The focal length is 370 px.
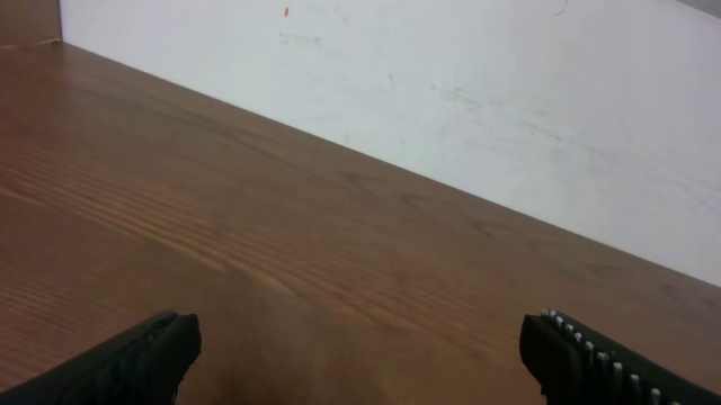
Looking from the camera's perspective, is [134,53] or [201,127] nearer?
[201,127]

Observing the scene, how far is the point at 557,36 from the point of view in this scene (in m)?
0.504

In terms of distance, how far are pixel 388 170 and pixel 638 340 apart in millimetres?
397

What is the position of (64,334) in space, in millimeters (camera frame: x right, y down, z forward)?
(-189, 84, 229)

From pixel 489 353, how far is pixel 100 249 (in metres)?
0.346

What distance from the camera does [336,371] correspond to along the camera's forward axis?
0.891 feet

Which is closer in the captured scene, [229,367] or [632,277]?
[229,367]

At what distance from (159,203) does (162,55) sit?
1.171 feet

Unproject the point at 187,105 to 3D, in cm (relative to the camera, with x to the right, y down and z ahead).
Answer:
(-26.8, -14.9, 55.4)

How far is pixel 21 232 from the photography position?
0.918 feet

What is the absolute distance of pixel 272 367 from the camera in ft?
0.845

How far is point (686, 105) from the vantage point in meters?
0.525

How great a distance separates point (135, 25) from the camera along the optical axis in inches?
22.48

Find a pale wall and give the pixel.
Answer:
(452, 78)

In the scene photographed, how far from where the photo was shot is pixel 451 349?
0.327 metres

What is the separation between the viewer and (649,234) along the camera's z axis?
2.059 ft

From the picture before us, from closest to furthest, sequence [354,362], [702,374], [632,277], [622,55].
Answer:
[354,362], [702,374], [622,55], [632,277]

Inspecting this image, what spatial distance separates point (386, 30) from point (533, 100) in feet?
0.795
